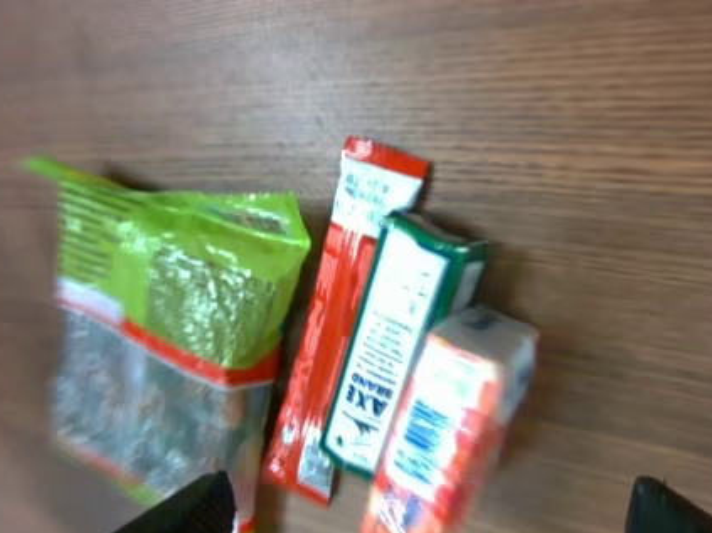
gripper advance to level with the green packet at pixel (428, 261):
9.4 cm.
